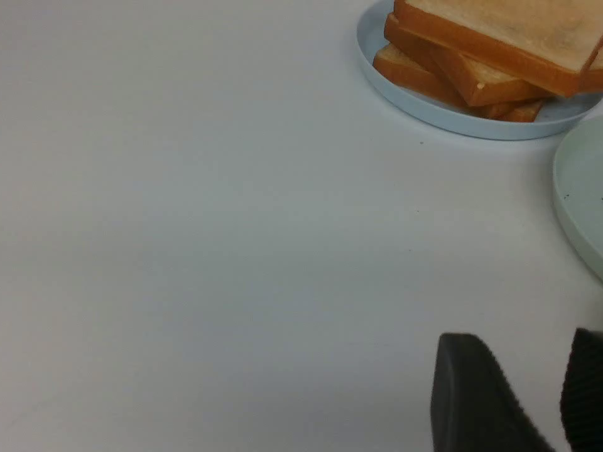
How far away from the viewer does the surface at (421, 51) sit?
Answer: 39.1 centimetres
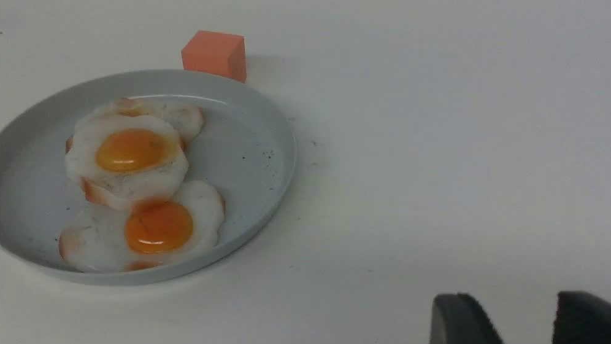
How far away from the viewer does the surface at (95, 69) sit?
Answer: 45.4 centimetres
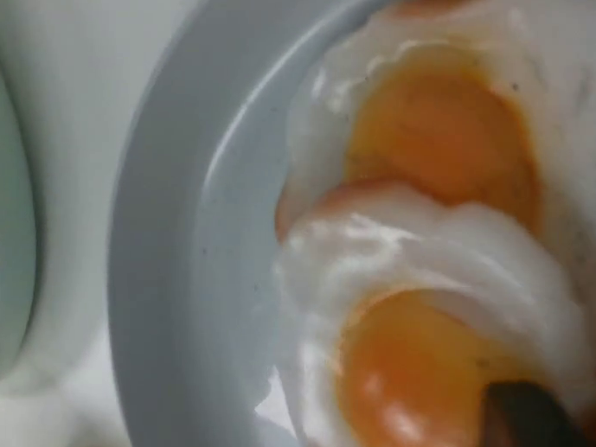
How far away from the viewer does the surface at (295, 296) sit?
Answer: 14.7 centimetres
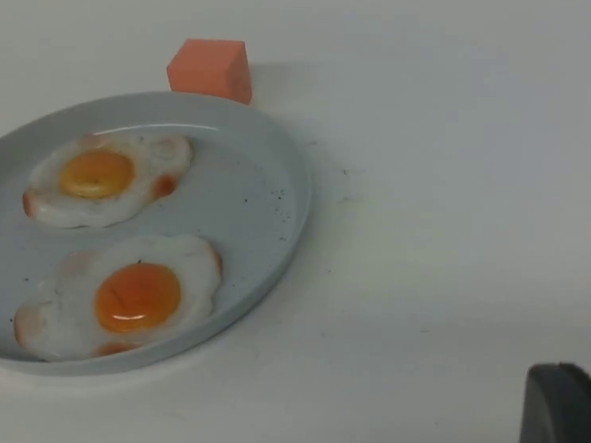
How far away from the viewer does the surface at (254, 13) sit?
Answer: 52.8 centimetres
